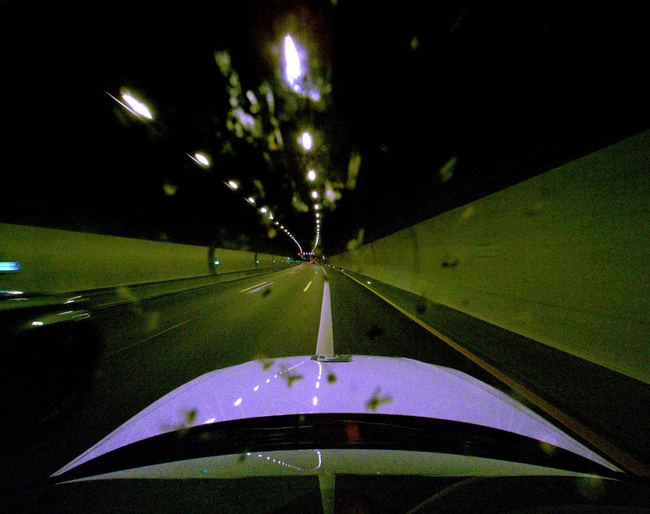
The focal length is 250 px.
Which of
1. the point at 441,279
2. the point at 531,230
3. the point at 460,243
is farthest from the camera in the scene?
the point at 441,279

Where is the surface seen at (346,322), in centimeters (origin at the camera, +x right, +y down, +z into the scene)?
(51, 160, 627)

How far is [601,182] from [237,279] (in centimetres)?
2073

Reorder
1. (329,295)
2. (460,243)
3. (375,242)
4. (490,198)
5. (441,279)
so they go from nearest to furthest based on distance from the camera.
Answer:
(490,198) → (460,243) → (441,279) → (329,295) → (375,242)

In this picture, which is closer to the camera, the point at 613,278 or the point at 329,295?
the point at 613,278

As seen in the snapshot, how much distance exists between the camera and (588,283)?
3.87 meters

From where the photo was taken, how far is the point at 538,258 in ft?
15.8

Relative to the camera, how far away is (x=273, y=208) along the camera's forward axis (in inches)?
1228

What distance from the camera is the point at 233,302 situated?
31.0 feet

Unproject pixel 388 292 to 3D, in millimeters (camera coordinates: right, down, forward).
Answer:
(2982, 1632, 11902)

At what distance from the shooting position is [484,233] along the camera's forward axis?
21.0 feet

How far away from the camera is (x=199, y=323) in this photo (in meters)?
6.33

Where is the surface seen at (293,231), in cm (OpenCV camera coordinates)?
(-679, -545, 5521)

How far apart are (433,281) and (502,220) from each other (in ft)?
14.0

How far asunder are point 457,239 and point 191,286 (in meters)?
13.0

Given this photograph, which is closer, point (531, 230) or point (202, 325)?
point (531, 230)

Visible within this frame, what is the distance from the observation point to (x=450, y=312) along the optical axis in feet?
23.8

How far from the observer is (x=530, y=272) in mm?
5011

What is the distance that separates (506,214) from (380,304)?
184 inches

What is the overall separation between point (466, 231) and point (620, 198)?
3.80 meters

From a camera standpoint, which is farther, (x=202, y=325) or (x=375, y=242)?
(x=375, y=242)

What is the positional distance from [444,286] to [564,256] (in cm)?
439

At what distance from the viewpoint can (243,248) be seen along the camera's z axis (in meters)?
39.4
